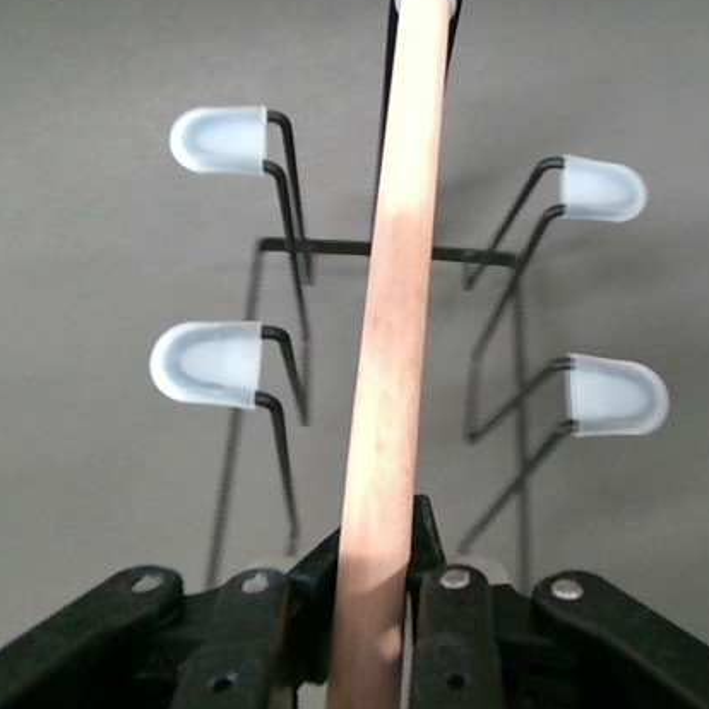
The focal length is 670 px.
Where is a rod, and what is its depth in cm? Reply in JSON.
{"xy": [391, 355], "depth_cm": 13.6}
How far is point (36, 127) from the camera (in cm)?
36.5
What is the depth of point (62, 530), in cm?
41.2
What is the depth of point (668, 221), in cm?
37.5
